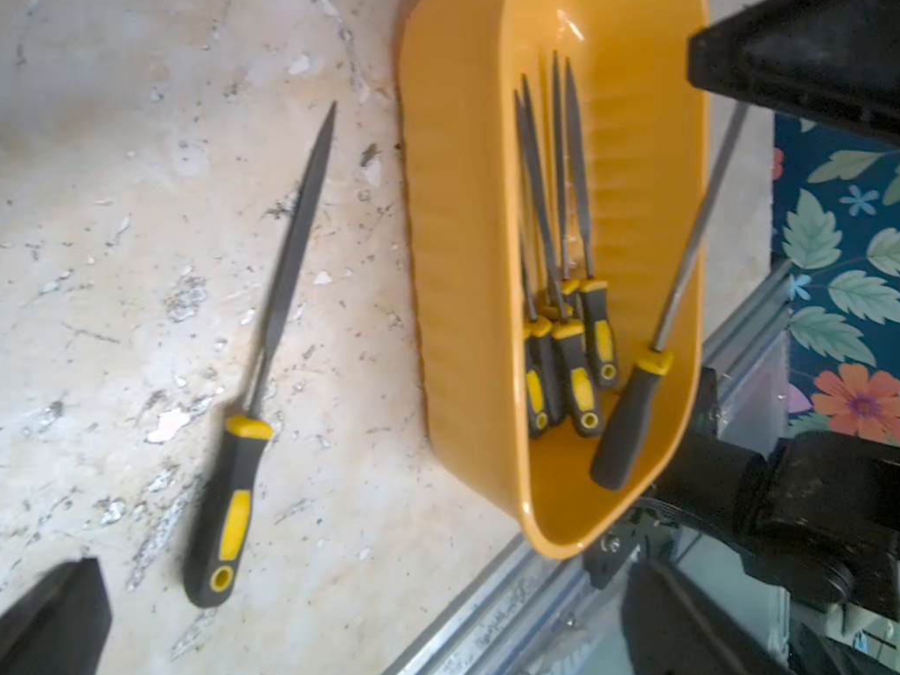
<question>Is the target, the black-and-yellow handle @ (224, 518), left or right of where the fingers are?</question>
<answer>Left</answer>
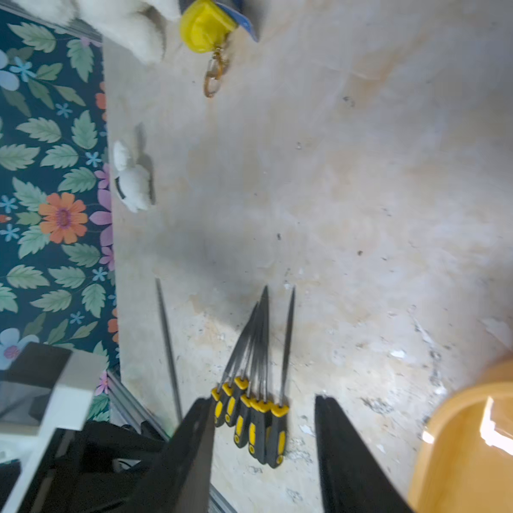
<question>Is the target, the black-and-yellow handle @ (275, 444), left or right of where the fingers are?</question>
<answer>Right</answer>
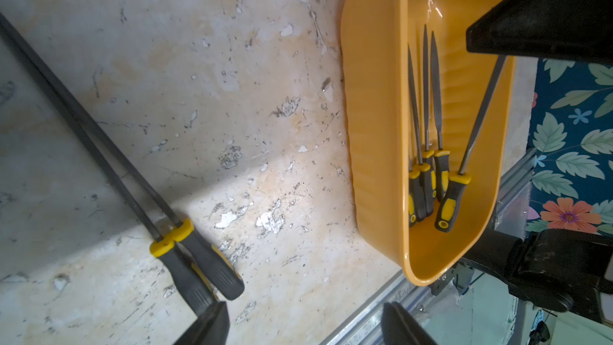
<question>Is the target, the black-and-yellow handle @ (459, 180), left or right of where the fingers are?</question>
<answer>Right</answer>
